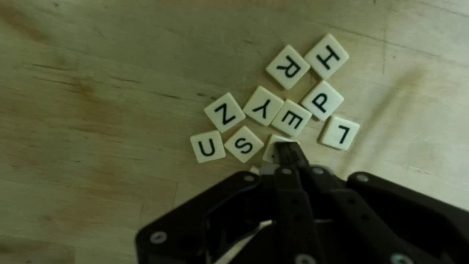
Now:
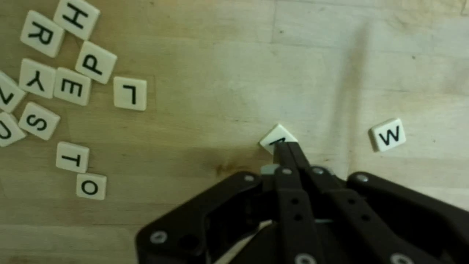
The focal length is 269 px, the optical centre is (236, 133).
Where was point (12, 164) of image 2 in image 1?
[195, 178]
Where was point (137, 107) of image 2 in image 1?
[342, 147]
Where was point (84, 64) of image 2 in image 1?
[313, 101]
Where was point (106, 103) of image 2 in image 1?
[310, 137]
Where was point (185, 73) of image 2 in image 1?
[393, 122]
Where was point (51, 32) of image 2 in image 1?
[299, 67]
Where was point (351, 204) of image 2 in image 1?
on the gripper
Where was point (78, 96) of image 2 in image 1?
[294, 128]
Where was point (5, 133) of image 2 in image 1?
[209, 151]
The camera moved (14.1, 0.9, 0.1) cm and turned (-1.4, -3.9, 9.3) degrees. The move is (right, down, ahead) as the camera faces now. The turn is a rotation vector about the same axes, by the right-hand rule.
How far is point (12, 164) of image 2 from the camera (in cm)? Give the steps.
Match in image 1: (195, 178)
Lens distortion: small
Corrected for the turn = (195, 178) rotated by (1.4, 3.9, -9.3) degrees = (221, 175)
Shift in x = 221 − 12 = 209 px
Pixels from centre = 221 − 236 = -15 px
Depth = (focal length × move right − pixels from centre × move ahead) ÷ shift = (269 × 14.1 − (-15) × 0.1) ÷ 209 = (3792.9 − (-1.5)) ÷ 209 = 3794.4 ÷ 209 = 18.2 cm
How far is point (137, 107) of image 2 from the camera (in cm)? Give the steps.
Match in image 1: (342, 147)
Lens distortion: small
Corrected for the turn = (342, 147) rotated by (1.4, 3.9, -9.3) degrees = (364, 121)
Shift in x = 364 − 137 = 227 px
Pixels from centre = 364 − 236 = 128 px
Depth = (focal length × move right − pixels from centre × move ahead) ÷ shift = (269 × 14.1 − 128 × 0.1) ÷ 227 = (3792.9 − 12.8) ÷ 227 = 3780.1 ÷ 227 = 16.7 cm
